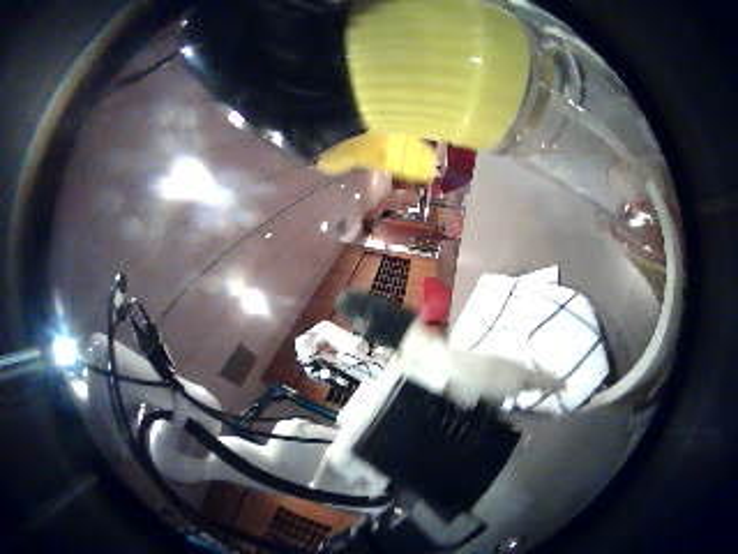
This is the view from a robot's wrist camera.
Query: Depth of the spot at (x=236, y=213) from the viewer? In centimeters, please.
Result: 185.0 cm
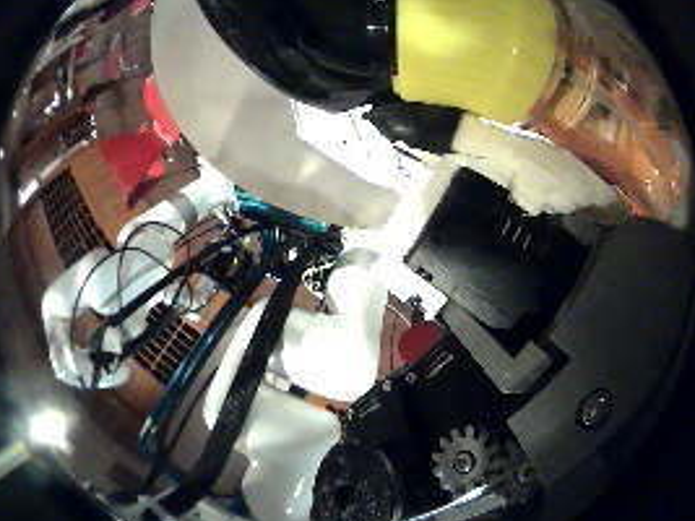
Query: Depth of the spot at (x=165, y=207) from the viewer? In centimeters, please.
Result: 32.9 cm
